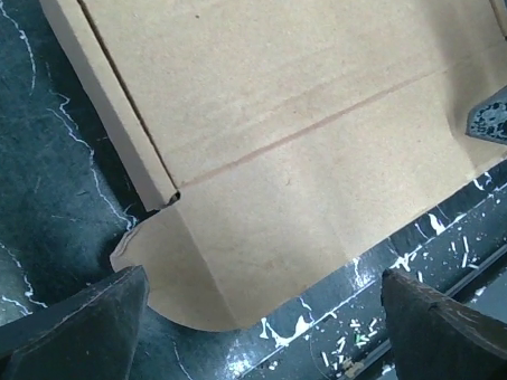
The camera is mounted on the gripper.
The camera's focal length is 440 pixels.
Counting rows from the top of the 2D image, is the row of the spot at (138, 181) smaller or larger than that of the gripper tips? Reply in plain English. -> The row number is smaller for the spot at (138, 181).
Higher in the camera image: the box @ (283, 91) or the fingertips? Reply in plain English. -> The box @ (283, 91) is higher in the camera image.
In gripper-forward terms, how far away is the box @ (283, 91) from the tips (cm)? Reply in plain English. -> About 5.5 cm.
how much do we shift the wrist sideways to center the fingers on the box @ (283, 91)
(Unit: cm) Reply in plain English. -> 0.8 cm to the right, approximately.
